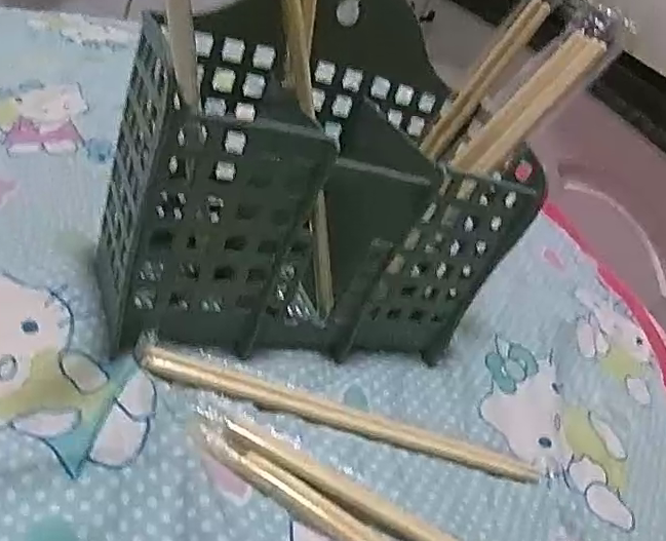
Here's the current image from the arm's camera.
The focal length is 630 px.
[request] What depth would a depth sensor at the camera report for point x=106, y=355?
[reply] 237 mm
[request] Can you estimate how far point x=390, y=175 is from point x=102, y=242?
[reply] 133 mm
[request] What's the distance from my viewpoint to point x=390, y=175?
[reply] 241 mm
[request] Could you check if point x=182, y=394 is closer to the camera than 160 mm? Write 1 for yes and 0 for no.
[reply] 0
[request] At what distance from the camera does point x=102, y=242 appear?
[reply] 277 mm
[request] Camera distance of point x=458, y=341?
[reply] 348 mm
